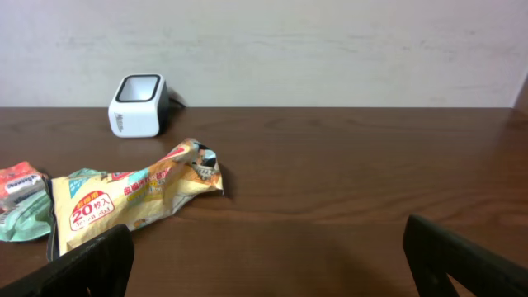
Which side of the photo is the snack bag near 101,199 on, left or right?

left

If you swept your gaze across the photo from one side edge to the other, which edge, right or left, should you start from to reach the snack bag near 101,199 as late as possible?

right

